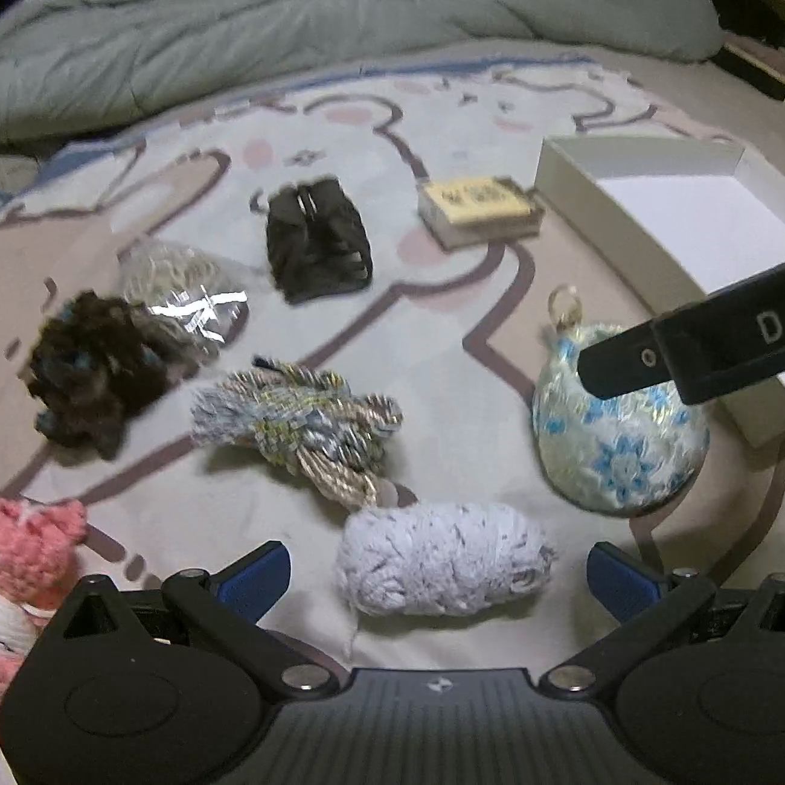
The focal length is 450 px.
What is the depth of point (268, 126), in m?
0.341
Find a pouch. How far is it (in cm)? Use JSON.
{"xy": [618, 435], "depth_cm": 19.3}
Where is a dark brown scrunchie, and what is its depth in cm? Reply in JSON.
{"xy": [89, 375], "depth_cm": 17.6}
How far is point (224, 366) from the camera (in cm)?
22.9
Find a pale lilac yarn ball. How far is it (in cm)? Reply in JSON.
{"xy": [442, 561], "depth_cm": 15.1}
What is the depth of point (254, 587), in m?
0.112
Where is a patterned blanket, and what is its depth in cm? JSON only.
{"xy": [457, 290], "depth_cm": 26.0}
